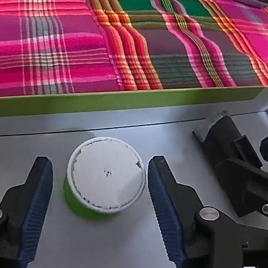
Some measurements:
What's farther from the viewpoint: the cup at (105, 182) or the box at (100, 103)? the box
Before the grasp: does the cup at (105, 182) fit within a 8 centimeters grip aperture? yes
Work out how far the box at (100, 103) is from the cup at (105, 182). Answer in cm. 4.3 centimeters
